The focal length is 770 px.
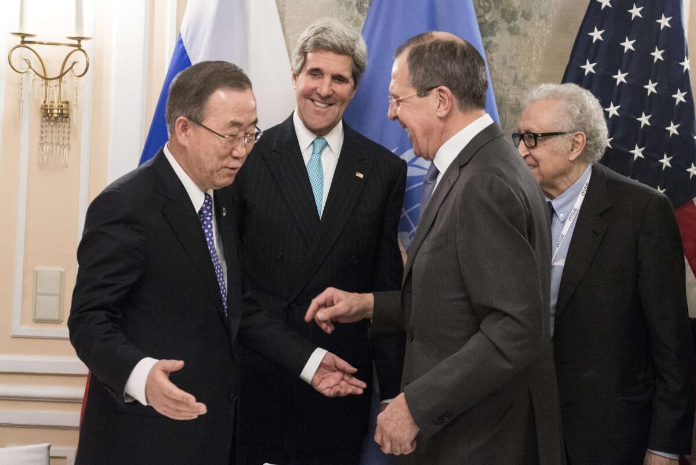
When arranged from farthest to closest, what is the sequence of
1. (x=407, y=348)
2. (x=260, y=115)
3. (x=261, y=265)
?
(x=260, y=115)
(x=261, y=265)
(x=407, y=348)

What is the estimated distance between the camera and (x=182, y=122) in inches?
82.3

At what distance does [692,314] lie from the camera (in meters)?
3.27

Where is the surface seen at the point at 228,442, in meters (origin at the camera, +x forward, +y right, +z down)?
(2.07, -0.32, 0.57)

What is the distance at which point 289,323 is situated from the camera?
2715 mm

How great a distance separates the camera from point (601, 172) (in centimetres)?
272

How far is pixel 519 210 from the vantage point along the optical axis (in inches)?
75.3

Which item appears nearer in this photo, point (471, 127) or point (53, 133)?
point (471, 127)

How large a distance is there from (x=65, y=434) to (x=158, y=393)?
1915mm

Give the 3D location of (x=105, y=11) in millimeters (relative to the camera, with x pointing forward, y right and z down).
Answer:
(3340, -1059, -962)

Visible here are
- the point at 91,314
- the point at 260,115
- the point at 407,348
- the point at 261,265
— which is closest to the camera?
the point at 91,314

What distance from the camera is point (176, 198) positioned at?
2.02m

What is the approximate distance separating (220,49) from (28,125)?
903 mm

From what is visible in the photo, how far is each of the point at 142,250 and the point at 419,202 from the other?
1.55 meters

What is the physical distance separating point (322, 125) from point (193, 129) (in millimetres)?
842

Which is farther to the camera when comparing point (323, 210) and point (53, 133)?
point (53, 133)

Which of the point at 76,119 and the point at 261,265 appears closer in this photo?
the point at 261,265

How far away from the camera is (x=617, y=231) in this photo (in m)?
2.59

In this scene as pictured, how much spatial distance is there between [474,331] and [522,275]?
0.67 ft

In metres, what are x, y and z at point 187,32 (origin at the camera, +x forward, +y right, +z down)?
(3.20, -0.67, -0.84)

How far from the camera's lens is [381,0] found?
3.31 meters

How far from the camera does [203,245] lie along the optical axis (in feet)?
6.64

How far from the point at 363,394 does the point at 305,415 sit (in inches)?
9.5
